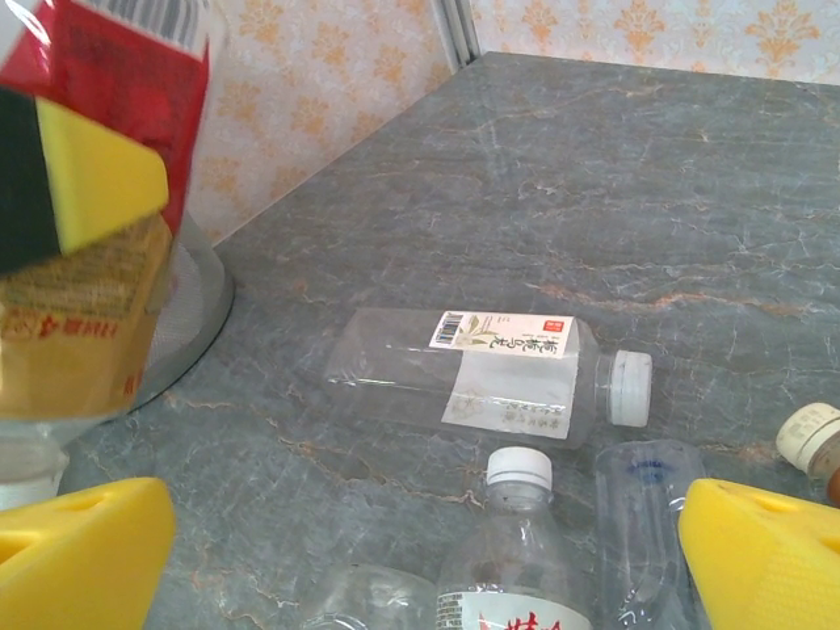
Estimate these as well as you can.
How much do the fingers need to go left or right to get in line with the red-yellow labelled bottle at <82, 315>? No need to be exact.
=> Something like 10 centimetres left.
How far must the jaws travel forward to reach the level of the red-yellow labelled bottle at <82, 315>? No need to be exact.
=> Close to 7 centimetres.
